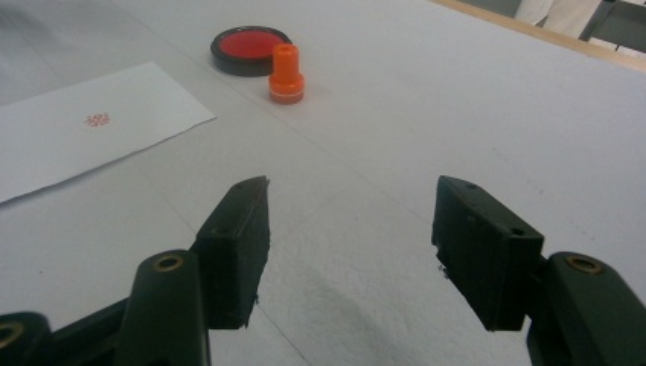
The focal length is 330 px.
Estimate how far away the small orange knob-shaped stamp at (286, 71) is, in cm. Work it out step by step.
Physical span ≈ 3.9 cm
Endpoints: (286, 44), (286, 102)
Apparent span = 102 - 44 = 58 px
Depth = focal length · physical span / apparent span = 330 · 3.9 / 58 = 22.2 cm
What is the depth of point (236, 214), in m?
0.079
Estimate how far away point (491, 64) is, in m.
0.306
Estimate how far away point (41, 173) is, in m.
0.188
